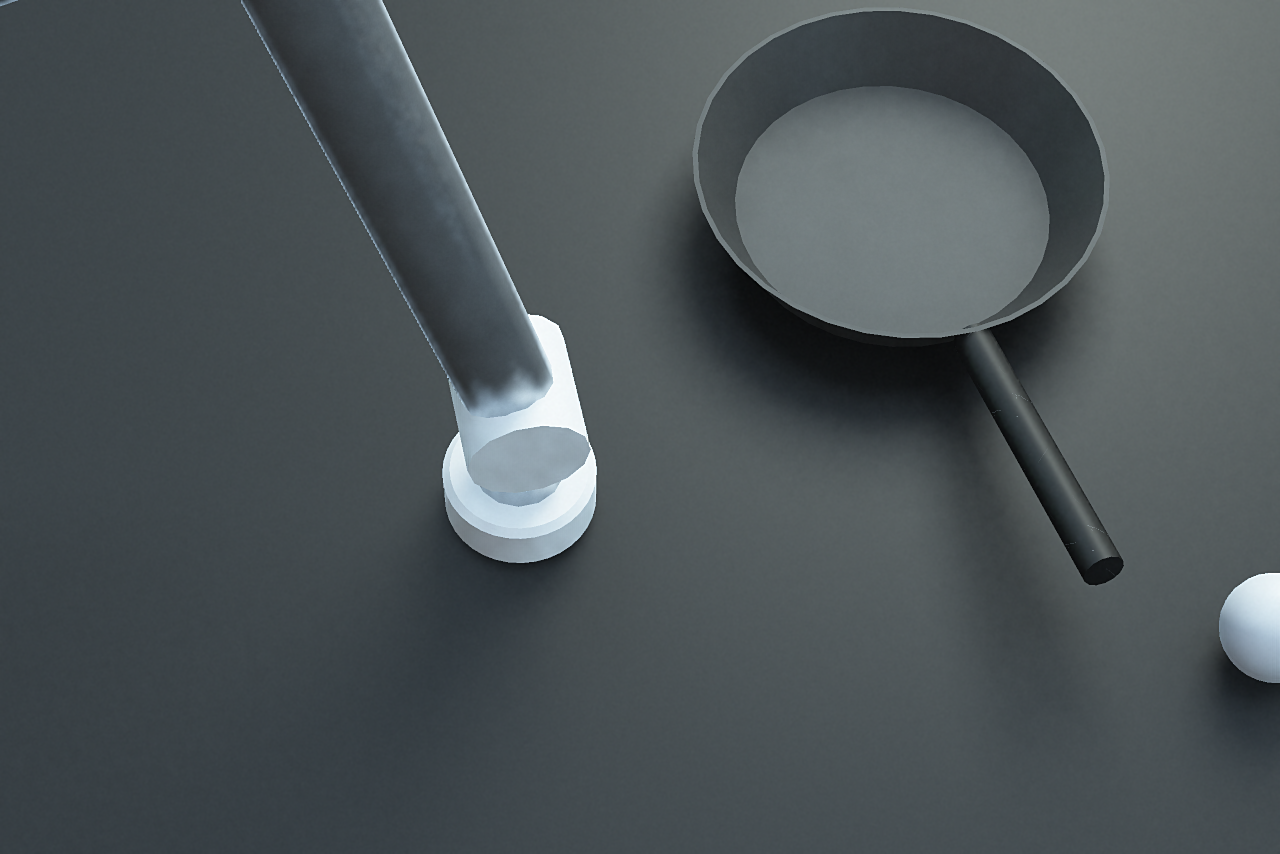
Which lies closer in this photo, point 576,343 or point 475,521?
point 475,521

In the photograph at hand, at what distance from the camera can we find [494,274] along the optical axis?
99.6cm

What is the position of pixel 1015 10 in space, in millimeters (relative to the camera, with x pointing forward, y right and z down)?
(1392, 237, -263)

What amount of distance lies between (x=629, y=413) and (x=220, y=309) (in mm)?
243

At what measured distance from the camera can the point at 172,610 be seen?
116.0cm

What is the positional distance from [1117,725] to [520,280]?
0.42 m

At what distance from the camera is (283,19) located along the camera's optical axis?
812mm

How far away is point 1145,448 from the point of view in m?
1.23

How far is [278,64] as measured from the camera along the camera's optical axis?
0.85 metres

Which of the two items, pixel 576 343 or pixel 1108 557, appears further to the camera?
pixel 576 343

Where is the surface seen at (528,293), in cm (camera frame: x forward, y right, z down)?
(127.0, -6.4, -7.7)

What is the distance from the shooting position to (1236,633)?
1.12 metres

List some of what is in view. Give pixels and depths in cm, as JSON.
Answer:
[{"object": "pan", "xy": [914, 202], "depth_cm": 130.6}]

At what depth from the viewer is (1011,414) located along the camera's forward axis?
1.17 metres

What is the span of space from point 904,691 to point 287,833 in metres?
0.32

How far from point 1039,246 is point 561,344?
0.33m

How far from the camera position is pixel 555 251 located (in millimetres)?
1286
